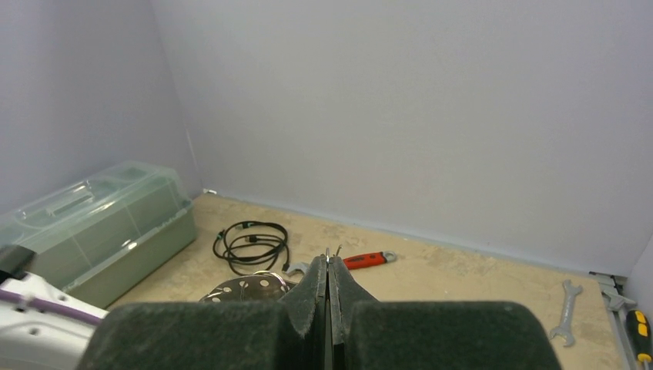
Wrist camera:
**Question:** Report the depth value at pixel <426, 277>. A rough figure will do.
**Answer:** It's roughly 73 cm from the lens.

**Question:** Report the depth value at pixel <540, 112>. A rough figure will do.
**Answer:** It's roughly 63 cm from the lens.

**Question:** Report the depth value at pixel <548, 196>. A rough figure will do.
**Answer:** It's roughly 69 cm from the lens.

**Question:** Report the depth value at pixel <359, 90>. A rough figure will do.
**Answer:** It's roughly 76 cm from the lens.

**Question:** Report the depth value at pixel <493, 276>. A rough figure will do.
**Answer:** It's roughly 73 cm from the lens.

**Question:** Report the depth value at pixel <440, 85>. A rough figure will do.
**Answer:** It's roughly 68 cm from the lens.

